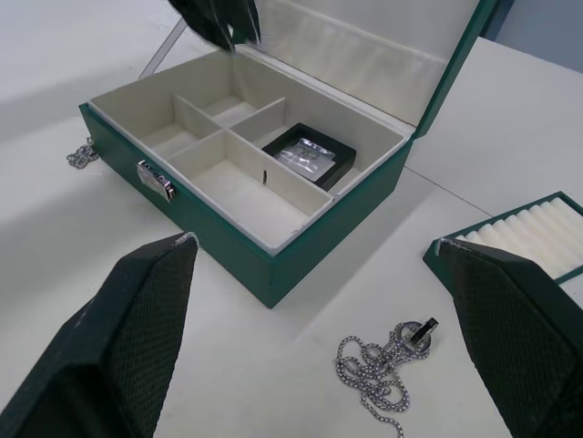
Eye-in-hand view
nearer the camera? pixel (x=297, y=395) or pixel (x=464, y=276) The closer one is pixel (x=464, y=276).
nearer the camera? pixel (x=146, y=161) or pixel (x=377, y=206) The closer one is pixel (x=146, y=161).
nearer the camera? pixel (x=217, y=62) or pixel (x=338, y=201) The closer one is pixel (x=338, y=201).
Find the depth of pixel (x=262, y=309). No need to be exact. About 25 cm from the camera.
